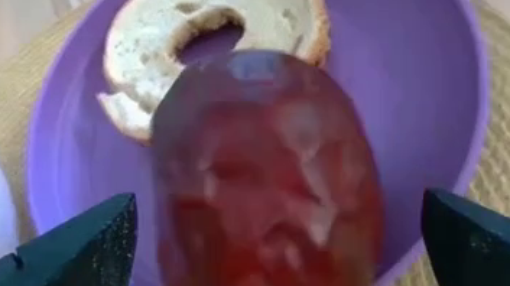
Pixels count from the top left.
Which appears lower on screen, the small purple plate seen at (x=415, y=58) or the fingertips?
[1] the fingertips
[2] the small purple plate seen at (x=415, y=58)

[1] the fingertips

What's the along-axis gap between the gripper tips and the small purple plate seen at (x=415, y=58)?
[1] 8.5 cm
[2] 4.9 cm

[1] 8.5 cm

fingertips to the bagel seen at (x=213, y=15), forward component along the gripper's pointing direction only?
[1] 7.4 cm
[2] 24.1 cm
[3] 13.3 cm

[3] 13.3 cm

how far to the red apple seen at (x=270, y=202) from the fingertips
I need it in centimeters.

0.4 cm.

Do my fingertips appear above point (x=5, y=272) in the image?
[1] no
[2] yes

[2] yes

